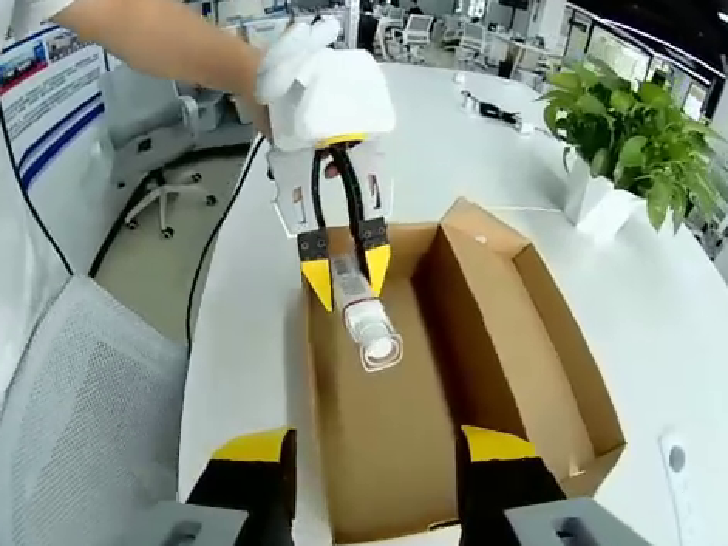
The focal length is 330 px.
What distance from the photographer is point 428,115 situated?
2.754 ft

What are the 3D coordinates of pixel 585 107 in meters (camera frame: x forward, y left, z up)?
(0.382, -0.347, 0.271)

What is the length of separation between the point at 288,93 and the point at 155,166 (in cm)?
166.8

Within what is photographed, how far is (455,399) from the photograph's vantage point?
12.22 inches

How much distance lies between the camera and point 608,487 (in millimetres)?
227

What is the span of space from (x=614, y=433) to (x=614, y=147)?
1.373 feet

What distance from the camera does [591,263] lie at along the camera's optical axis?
1.520ft

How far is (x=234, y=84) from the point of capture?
0.726ft

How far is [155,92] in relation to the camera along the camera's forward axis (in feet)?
4.525

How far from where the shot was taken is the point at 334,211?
0.516 metres

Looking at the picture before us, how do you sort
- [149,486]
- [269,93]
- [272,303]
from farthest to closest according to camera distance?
[272,303] > [149,486] > [269,93]

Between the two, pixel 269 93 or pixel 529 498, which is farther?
pixel 269 93

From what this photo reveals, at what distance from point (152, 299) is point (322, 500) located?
58.96 inches

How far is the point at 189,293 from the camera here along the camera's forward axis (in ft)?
4.530

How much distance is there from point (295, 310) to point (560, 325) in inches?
12.84

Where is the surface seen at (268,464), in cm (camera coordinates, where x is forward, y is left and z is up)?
(7.7, 2.8, -5.3)

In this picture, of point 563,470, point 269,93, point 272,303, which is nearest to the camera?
point 269,93

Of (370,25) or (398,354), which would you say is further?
(370,25)

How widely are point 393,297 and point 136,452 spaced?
34.5cm

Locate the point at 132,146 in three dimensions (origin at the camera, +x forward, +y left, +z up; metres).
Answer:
(1.498, 1.407, 0.784)

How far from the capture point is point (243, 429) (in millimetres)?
286

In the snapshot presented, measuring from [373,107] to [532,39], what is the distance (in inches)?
270.87

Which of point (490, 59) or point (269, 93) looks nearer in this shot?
point (269, 93)
